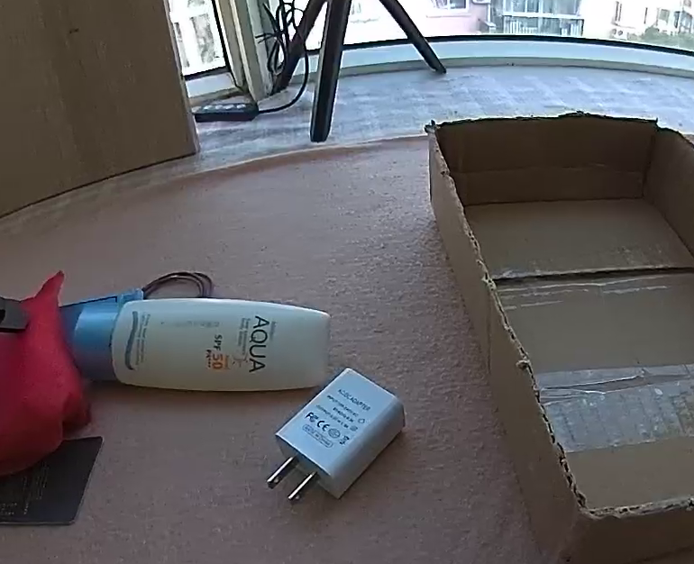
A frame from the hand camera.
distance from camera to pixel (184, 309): 284 millimeters
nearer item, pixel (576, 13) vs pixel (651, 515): Pixel (651, 515)
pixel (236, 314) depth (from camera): 278 millimeters
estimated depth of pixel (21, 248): 440 millimeters
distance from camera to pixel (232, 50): 558 millimeters
